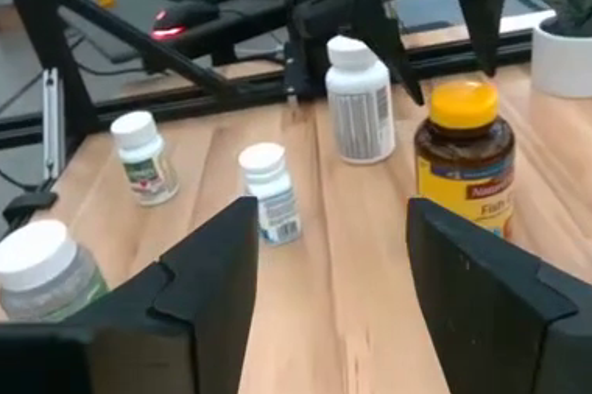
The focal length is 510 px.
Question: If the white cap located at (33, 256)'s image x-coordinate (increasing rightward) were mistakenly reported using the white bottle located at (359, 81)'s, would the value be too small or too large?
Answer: too large

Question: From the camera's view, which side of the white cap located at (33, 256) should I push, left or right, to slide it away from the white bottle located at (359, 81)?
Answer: right

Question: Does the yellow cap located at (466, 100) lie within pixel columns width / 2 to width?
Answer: yes

